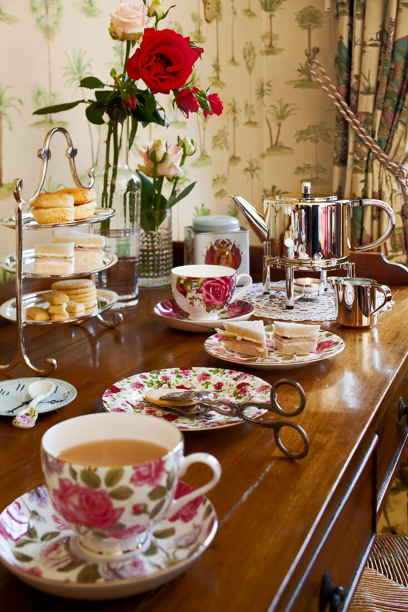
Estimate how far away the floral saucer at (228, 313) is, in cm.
104.2
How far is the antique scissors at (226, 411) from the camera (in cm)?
63.4
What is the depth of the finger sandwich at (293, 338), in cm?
84.6
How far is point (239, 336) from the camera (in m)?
0.849
